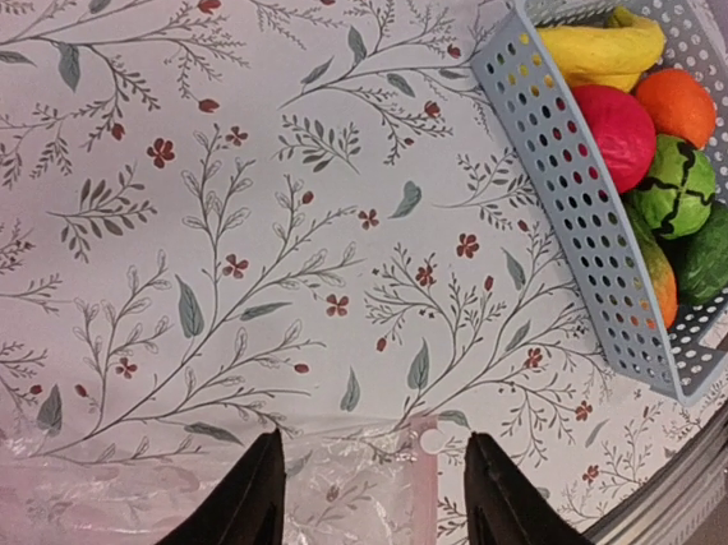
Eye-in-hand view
To be in line with the green toy watermelon at pixel x=674, y=197, the fingertips should slide 20.1 cm right.
From the look of it, the green toy watermelon at pixel x=674, y=197 is 24.4 cm from the camera.
